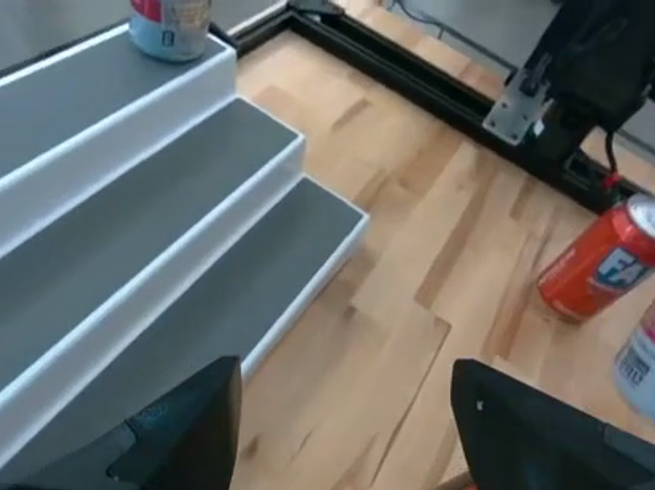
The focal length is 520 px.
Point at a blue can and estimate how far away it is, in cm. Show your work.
Pixel: (172, 34)
Endpoints: (130, 30), (206, 30)
Apparent size = 206 - 130 = 76 px
Physical size ≈ 5.4 cm
Depth = focal length × physical size / apparent size = 520 × 5.4 / 76 = 36.9 cm
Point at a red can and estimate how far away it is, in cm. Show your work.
Pixel: (633, 240)
Endpoints: (590, 225), (633, 288)
Apparent size = √((633 - 590)² + (288 - 225)²) = 76 px
Physical size ≈ 6.5 cm
Depth = focal length × physical size / apparent size = 520 × 6.5 / 76 = 44.5 cm
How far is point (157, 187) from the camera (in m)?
0.36
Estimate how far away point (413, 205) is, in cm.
53.7
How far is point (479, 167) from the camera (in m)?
0.61
